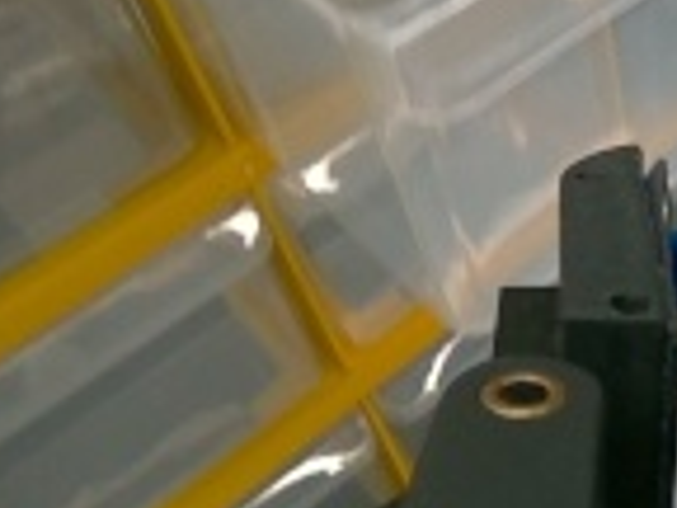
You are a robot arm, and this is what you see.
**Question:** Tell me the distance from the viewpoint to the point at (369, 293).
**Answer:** ~12.4 inches.

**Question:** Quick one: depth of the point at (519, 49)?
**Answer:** ~5.7 inches.

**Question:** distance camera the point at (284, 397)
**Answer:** ~12.5 inches.

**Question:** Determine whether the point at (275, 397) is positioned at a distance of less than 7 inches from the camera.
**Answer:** Nope.

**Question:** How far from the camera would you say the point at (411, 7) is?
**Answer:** ~5.4 inches.

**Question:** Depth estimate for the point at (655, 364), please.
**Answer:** ~3.0 inches.

